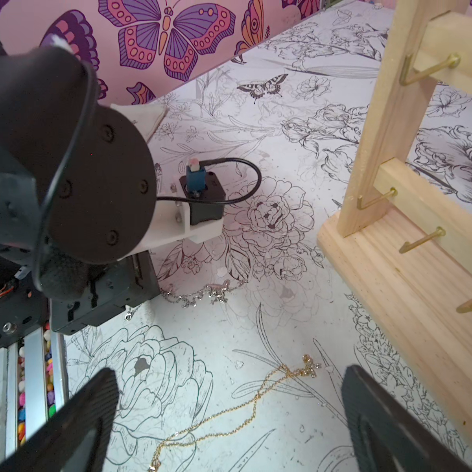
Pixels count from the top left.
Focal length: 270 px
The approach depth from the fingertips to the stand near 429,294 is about 114 mm.
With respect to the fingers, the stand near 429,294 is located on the right.
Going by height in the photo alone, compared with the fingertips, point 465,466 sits lower.
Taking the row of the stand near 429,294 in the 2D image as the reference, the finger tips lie below it.
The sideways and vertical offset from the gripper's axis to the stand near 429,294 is 166 mm to the right and 55 mm down.
